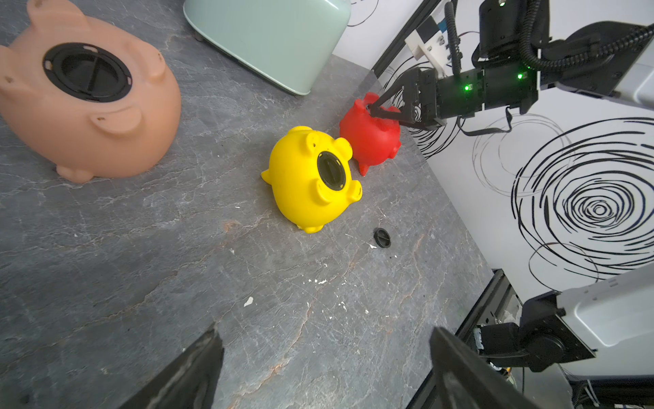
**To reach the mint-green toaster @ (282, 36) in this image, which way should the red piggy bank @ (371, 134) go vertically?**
Up.

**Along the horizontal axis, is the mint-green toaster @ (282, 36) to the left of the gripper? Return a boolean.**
True

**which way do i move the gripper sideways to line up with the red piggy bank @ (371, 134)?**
Right.

